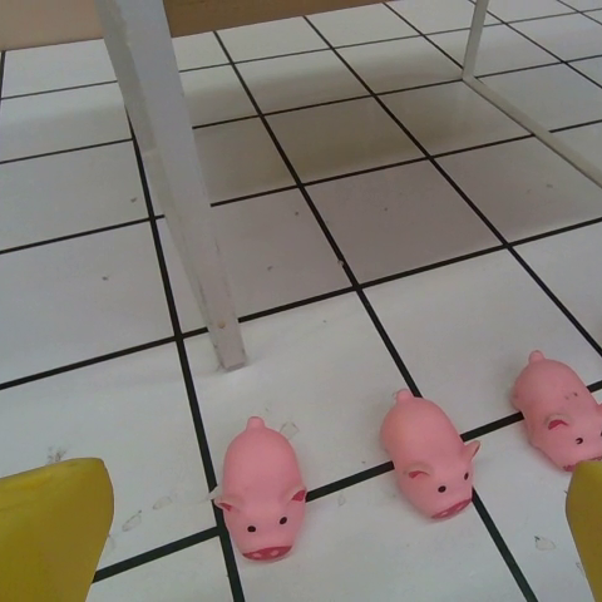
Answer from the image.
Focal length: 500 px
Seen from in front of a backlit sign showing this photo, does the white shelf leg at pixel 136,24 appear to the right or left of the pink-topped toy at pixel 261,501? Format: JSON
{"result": "left"}
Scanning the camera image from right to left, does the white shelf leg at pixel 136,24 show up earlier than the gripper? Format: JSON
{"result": "no"}
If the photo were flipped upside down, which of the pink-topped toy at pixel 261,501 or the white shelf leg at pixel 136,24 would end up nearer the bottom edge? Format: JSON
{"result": "the white shelf leg"}
